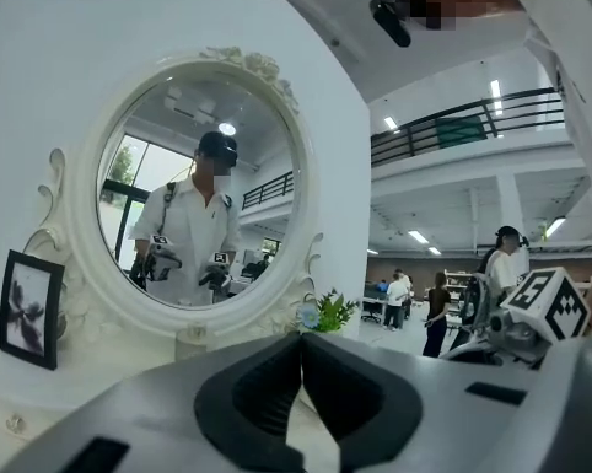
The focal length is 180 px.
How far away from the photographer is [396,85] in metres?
3.176

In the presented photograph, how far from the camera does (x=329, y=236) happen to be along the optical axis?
601 mm

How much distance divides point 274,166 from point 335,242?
32.0 centimetres

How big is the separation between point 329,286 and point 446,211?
3.848 m

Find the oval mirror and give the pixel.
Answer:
(202, 211)

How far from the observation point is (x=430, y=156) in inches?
85.20

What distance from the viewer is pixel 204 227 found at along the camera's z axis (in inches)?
14.49

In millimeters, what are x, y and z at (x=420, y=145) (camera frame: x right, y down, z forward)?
(2010, -1480, 2501)

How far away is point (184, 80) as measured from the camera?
0.320 meters

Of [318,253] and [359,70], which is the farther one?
[359,70]

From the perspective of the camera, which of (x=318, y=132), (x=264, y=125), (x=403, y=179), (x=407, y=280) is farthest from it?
(x=407, y=280)

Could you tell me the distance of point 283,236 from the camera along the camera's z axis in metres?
0.483

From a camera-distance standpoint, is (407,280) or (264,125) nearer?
(264,125)

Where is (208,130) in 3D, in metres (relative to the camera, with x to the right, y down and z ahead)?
(-0.205, -0.247, 0.378)

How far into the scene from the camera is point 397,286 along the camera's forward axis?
480.8 centimetres

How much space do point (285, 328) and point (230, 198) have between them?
0.344m

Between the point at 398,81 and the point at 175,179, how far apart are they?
4.990 metres

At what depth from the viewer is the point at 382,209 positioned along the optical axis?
11.986ft
